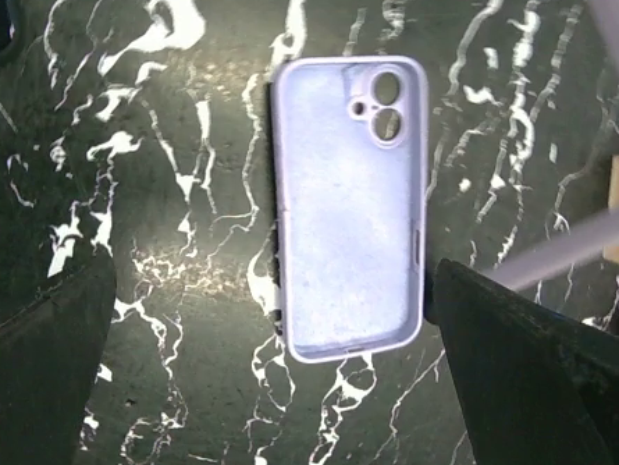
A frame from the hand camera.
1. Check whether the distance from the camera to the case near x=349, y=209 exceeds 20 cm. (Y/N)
Y
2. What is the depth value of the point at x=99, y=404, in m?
Estimated at 0.261 m.
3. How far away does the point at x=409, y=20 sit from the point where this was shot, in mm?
The point at x=409, y=20 sits about 266 mm away.
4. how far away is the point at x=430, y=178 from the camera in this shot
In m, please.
It's 0.292 m away.
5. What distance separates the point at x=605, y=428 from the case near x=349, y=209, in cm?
Straight line: 20.6 cm.
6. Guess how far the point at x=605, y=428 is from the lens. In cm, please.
7.5 cm.
